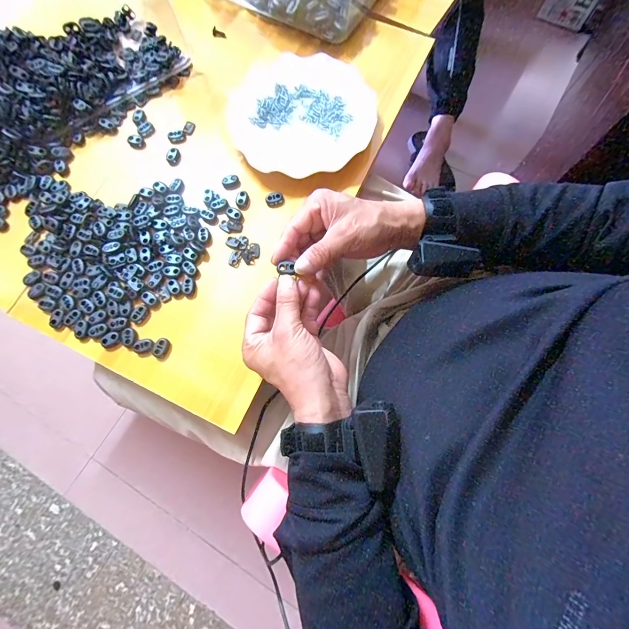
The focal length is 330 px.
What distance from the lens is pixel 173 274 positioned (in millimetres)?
385

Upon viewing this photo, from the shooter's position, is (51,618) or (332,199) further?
(51,618)

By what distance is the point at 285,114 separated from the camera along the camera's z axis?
44.2 centimetres

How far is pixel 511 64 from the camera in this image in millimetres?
1254

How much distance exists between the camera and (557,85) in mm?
1281

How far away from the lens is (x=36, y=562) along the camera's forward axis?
2.512ft

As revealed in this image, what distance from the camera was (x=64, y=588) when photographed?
0.75m

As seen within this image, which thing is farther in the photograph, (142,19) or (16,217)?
(142,19)

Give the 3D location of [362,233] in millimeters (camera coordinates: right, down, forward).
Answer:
(46, -78, 322)

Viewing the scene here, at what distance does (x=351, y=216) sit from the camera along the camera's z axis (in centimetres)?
32.0

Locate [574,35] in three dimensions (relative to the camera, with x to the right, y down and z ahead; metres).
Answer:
(0.928, -0.995, 1.188)

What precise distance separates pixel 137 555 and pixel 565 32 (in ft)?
6.81

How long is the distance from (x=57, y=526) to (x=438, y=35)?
1.49 m

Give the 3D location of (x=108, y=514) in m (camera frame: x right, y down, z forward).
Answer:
(-0.481, 0.466, 0.779)

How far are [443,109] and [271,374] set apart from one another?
970 mm

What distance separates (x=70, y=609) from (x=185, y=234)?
2.966ft

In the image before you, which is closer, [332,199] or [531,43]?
[332,199]

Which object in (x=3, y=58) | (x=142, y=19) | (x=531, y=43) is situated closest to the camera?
(x=3, y=58)

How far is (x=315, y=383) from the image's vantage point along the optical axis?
0.28m

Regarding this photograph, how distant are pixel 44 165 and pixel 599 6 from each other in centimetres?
168.3

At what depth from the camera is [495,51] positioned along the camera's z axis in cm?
123.4

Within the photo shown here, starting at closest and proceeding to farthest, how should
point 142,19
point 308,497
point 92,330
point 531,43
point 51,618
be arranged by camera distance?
point 308,497 → point 92,330 → point 142,19 → point 51,618 → point 531,43

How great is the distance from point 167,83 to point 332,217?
1.130ft
